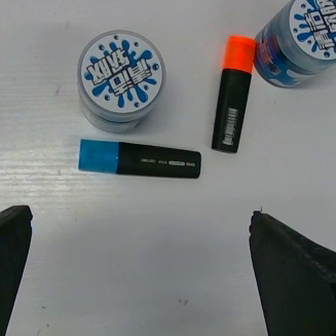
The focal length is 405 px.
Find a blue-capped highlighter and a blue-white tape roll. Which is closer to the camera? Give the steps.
Blue-capped highlighter: at (139, 157), depth ≈ 33.9 cm
Blue-white tape roll: at (121, 79), depth ≈ 28.7 cm
Compare the depths: 28.7 < 33.9
Closer: blue-white tape roll
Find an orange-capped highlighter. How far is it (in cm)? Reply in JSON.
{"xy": [234, 93], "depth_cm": 35.6}
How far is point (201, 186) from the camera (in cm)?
36.1
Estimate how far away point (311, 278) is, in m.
0.090
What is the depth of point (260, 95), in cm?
37.6
